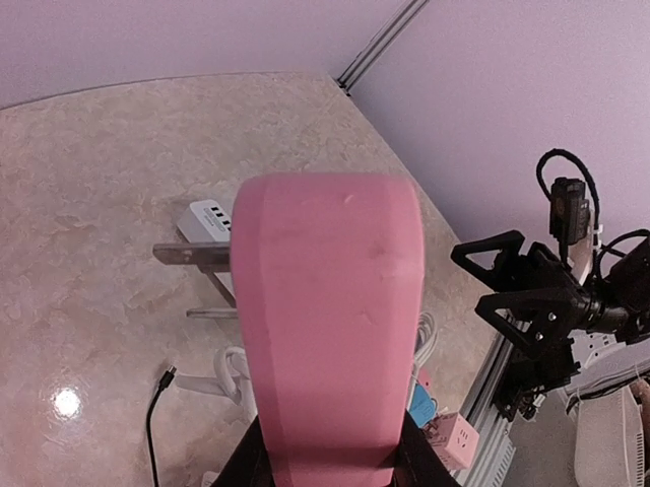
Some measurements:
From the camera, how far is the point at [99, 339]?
284 millimetres
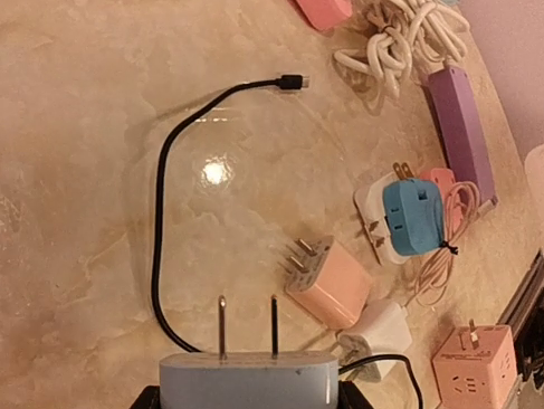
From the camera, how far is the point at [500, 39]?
629 millimetres
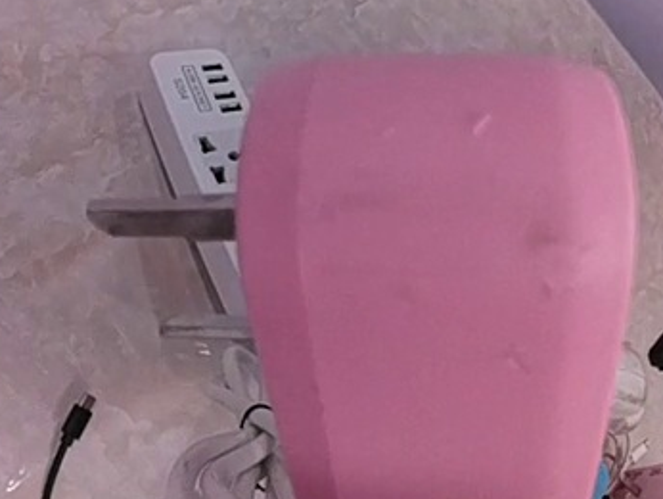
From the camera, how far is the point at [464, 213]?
46 millimetres
